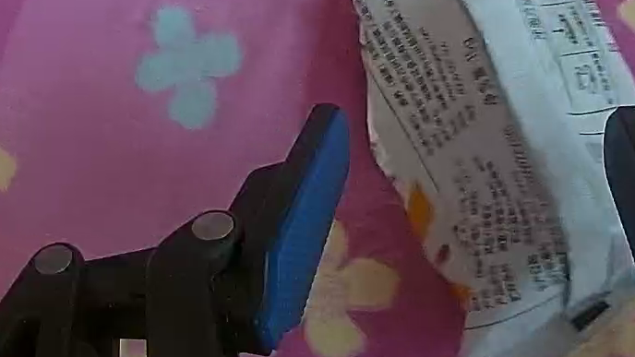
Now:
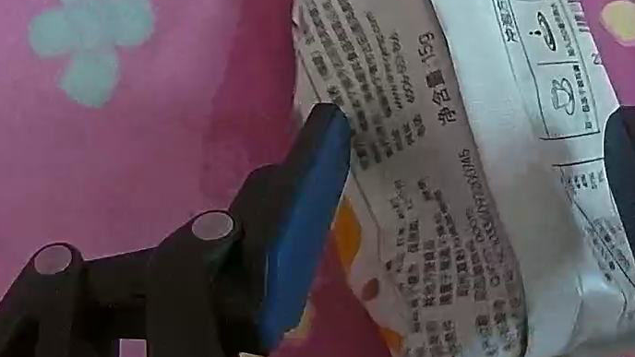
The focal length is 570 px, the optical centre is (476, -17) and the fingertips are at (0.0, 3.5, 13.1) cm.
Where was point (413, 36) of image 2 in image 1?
[459, 42]
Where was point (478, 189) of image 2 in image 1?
[521, 156]
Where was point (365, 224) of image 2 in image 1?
[434, 200]
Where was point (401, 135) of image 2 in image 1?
[456, 122]
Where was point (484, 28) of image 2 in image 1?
[515, 30]
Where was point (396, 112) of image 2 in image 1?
[450, 104]
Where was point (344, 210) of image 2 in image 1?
[415, 191]
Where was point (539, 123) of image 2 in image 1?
[567, 101]
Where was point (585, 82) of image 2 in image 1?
[604, 66]
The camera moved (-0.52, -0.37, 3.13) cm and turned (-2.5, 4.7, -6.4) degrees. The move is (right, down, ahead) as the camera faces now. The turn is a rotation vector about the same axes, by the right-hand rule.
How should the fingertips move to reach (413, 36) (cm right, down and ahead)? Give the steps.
In image 1: (459, 42)
Lens distortion: small
Without the rotation = (459, 42) rotated by (2.5, -4.7, 6.4) degrees = (407, 12)
Shift in y = 12 − 36 = -24 px
Pixels from centre = 12 − (-17) = 29 px
Depth = (focal length × move down − pixels from centre × move ahead) ÷ shift = (570 × (-0.37) − 29 × 3.13) ÷ (-24) = (-210.9 − 90.77) ÷ (-24) = -301.67 ÷ (-24) = 12.6 cm
Right of the camera = (x − centre x) × depth ÷ focal length = (413 − 476) × 12.6 ÷ 570 = -1.4 cm
Down from the camera = (y − centre y) × depth ÷ focal length = (36 − (-17)) × 12.6 ÷ 570 = 1.2 cm
Offset = (right, down, depth) − fingertips = (-1.4, 1.2, 12.6) − (0.0, 3.5, 13.1) = (-1.4, -2.3, -0.5) cm
Between the fingers? no
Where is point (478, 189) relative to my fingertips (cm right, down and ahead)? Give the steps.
In image 1: (521, 156)
Lens distortion: small
Without the rotation = (521, 156) rotated by (2.5, -4.7, 6.4) degrees = (456, 130)
Shift in y = 130 − 189 = -59 px
Pixels from centre = 130 − (-17) = 147 px
Depth = (focal length × move down − pixels from centre × move ahead) ÷ shift = (570 × (-0.37) − 147 × 3.13) ÷ (-59) = (-210.9 − 460.11) ÷ (-59) = -671.01 ÷ (-59) = 11.4 cm
Right of the camera ≈ 0.0 cm
Down from the camera ≈ 4.3 cm
Offset = (right, down, depth) − fingertips = (0.0, 4.3, 11.4) − (0.0, 3.5, 13.1) = (0.0, 0.8, -1.7) cm
Between the fingers? yes
